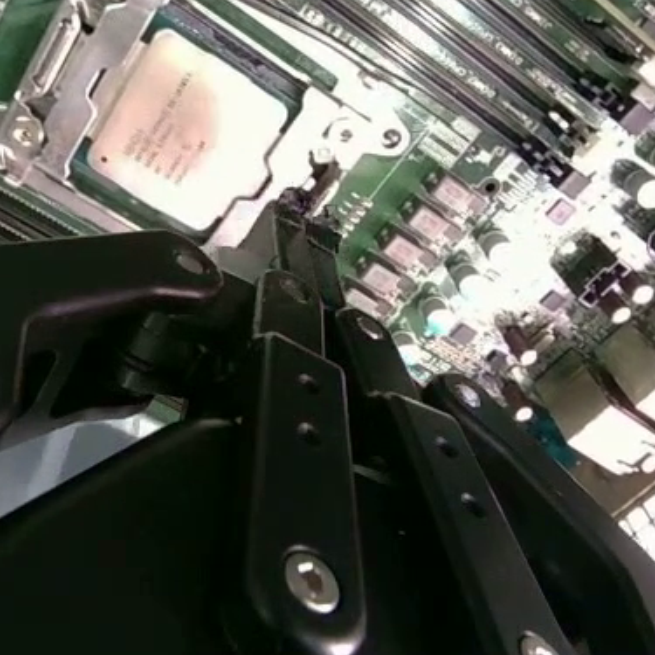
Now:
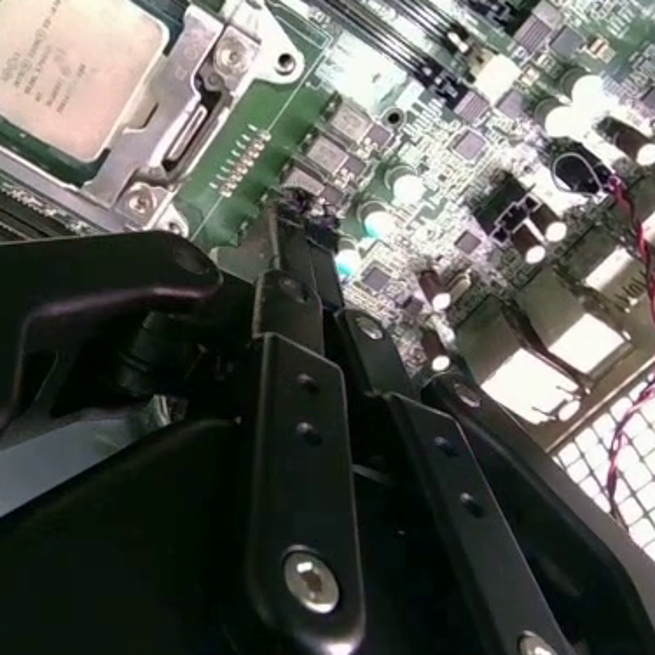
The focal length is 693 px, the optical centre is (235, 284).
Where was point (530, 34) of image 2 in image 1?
[635, 119]
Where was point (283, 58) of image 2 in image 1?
[389, 133]
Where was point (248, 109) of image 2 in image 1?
[354, 180]
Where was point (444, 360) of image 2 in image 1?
[527, 411]
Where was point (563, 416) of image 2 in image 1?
[646, 468]
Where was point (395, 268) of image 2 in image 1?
[482, 324]
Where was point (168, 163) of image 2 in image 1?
hidden
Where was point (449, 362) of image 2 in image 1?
[532, 412]
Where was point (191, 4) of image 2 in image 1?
[309, 86]
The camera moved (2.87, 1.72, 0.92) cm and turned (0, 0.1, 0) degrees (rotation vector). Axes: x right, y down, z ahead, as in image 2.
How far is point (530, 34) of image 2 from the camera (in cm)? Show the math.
In image 1: (635, 119)
Lens distortion: small
With the camera's turn undone = (635, 119) rotated by (0, -0.1, 0) degrees = (633, 119)
Disparity in x = 633 - 530 = 103 px
Pixels from centre = 633 - 235 = 398 px
Depth = (focal length * move right - pixels from centre * move ahead) / disparity = (693 * 2.87 - 398 * 0.92) / 103 = (1988.91 - 366.16) / 103 = 1622.75 / 103 = 15.8 cm
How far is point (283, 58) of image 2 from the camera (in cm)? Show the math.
In image 1: (389, 133)
Lens distortion: small
With the camera's turn undone = (389, 133) rotated by (0, -0.1, 0) degrees = (388, 133)
Disparity in x = 388 - 283 = 105 px
Pixels from centre = 388 - 235 = 153 px
Depth = (focal length * move right - pixels from centre * move ahead) / disparity = (693 * 2.87 - 153 * 0.92) / 105 = (1988.91 - 140.76) / 105 = 1848.15 / 105 = 17.6 cm
